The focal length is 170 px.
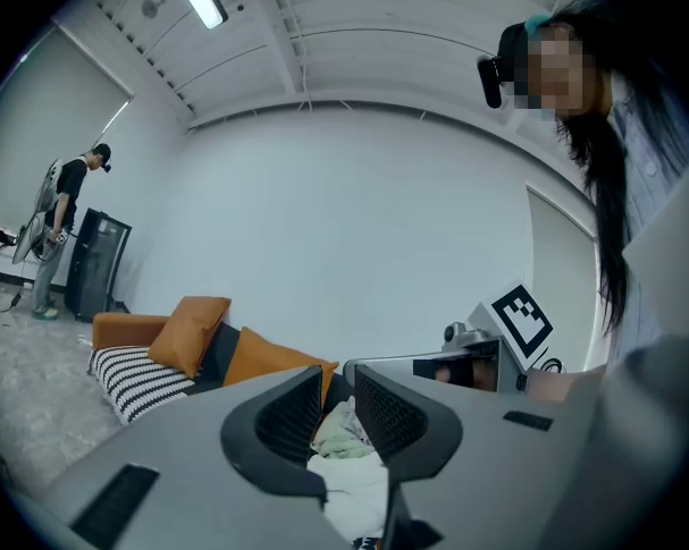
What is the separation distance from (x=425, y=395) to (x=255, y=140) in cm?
207.3

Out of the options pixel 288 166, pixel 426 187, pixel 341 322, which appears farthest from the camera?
pixel 288 166

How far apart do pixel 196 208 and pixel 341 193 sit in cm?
132.2

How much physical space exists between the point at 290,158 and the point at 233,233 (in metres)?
0.740

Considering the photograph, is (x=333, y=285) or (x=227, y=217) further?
(x=227, y=217)

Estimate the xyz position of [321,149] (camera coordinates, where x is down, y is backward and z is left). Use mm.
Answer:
(-996, -1183, 174)

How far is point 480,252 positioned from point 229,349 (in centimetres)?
161.0

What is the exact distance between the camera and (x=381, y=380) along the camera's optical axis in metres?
0.084

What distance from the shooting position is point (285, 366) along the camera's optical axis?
2.153ft

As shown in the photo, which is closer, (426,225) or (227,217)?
(426,225)

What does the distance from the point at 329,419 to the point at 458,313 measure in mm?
836

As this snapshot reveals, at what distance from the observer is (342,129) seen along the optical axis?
1219 mm

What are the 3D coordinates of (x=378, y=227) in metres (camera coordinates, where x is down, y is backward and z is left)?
(-0.282, -0.988, -0.201)

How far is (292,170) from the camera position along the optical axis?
1161mm

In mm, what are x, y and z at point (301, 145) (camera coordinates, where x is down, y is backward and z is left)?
(-1081, -1221, 351)

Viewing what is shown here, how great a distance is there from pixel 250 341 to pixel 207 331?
31.1cm

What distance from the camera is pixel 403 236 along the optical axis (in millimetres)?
963

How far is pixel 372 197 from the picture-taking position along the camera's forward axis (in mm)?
1036

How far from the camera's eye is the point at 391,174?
3.502 ft

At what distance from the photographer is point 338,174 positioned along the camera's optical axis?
110.5cm

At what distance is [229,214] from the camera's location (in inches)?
44.88

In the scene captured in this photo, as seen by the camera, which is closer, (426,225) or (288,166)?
(426,225)

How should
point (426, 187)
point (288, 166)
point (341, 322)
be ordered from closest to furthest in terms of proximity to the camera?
point (341, 322) → point (426, 187) → point (288, 166)
